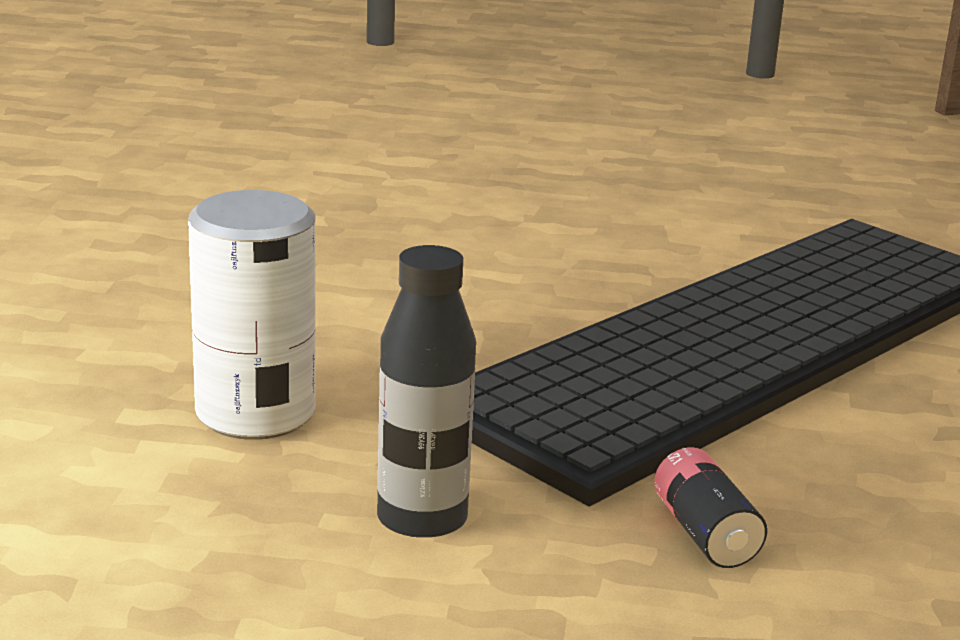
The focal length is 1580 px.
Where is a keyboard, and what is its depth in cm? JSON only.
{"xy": [709, 357], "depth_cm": 93.2}
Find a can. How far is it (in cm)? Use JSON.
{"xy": [253, 312], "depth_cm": 81.5}
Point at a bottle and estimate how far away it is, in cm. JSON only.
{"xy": [426, 398], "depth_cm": 73.9}
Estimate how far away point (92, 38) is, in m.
1.555
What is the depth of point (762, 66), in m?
1.529
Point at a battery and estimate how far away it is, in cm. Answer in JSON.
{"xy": [710, 508], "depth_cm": 75.3}
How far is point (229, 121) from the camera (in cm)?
134.0
